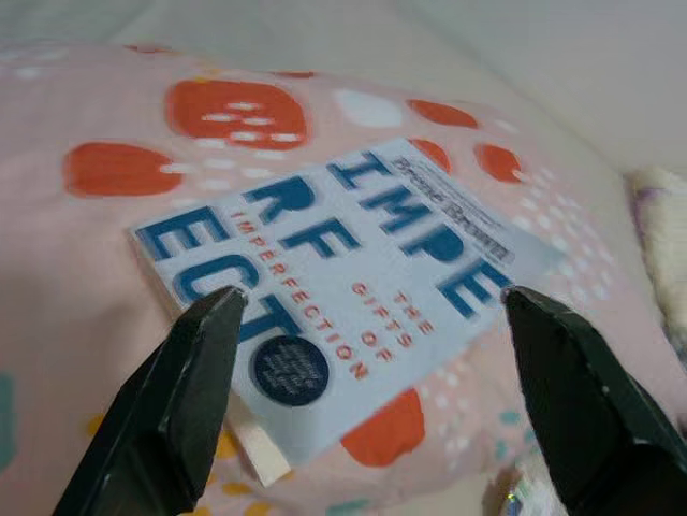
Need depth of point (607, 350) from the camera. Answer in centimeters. 7.9 cm.
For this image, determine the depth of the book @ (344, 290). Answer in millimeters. It's 201 mm away.
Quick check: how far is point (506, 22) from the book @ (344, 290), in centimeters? 83.5 cm or so.
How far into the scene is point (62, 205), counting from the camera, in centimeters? The depth is 19.8 cm.
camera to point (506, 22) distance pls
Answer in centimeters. That's 82.7 cm.
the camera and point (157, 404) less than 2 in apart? nope
